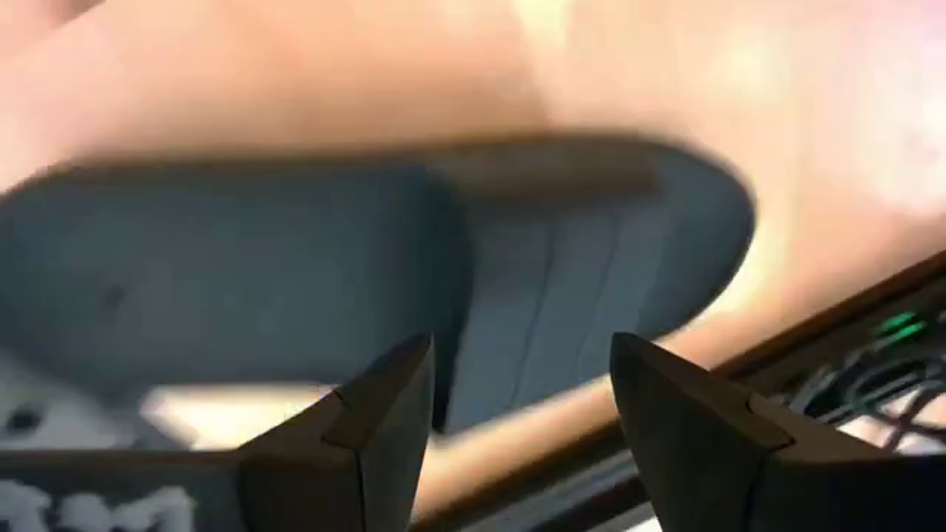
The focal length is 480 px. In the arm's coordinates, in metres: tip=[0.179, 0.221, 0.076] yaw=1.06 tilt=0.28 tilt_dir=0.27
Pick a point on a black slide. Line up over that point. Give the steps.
Black slide: pixel (198, 272)
Going straight down, the gripper lands at: (486, 267)
Error right in the image ≈ -0.082 m
Error up in the image ≈ 0.001 m
Image right, in the arm's axes = (cos(yaw), sin(yaw)) = (cos(1.06), sin(1.06)) = (0.489, 0.872)
Image up, in the arm's axes = (-sin(yaw), cos(yaw)) = (-0.872, 0.489)
Move = error right · image right + error up · image up = -0.082 · (0.489, 0.872) + 0.001 · (-0.872, 0.489) = (-0.041, -0.071) m
Target = tip + move = (0.179, 0.221) + (-0.041, -0.071) = (0.138, 0.150) m
Length of the move = √((-0.041)² + (-0.071)²) = 0.082 m
Lined up before the move (within 0.02 m)? 0.082 ≥ 0.02, so no
